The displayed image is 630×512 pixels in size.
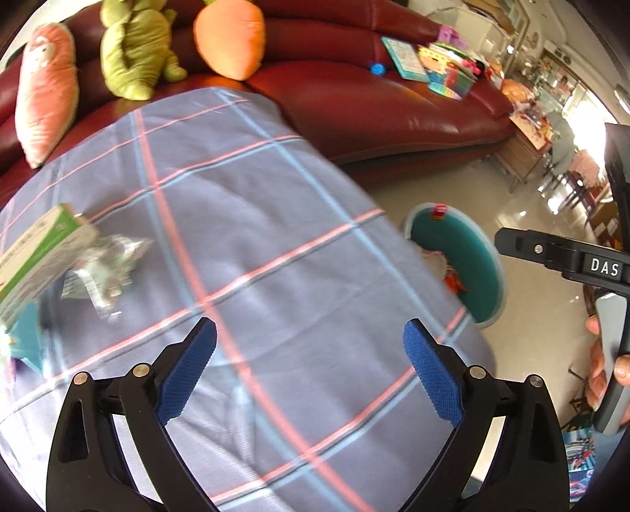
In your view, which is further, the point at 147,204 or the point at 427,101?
the point at 427,101

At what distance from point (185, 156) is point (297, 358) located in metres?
0.274

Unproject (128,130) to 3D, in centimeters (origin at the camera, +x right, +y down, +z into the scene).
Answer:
(-31.0, -21.6, 29.0)

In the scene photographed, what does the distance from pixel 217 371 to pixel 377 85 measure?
93.0 centimetres

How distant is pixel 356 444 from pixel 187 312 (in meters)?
0.174

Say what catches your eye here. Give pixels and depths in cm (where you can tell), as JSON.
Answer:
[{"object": "checked tablecloth", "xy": [256, 256], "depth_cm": 21.3}, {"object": "crumpled clear wrapper", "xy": [104, 268]}, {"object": "green-white box", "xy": [39, 252]}]

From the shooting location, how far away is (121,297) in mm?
170

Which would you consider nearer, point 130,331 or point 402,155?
point 130,331

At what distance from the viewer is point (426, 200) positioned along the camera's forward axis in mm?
1039

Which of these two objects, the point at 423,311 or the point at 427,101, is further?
the point at 427,101

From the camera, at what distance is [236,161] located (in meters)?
0.271

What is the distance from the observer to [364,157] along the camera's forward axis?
0.611 metres

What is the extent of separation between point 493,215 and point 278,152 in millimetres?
1433

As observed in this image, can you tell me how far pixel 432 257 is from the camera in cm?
43.1

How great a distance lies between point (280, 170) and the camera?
0.272 metres

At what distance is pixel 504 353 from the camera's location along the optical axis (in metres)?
0.694

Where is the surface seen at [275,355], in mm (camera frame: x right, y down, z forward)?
(-25, 76, 173)

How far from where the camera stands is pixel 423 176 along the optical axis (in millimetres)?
1126
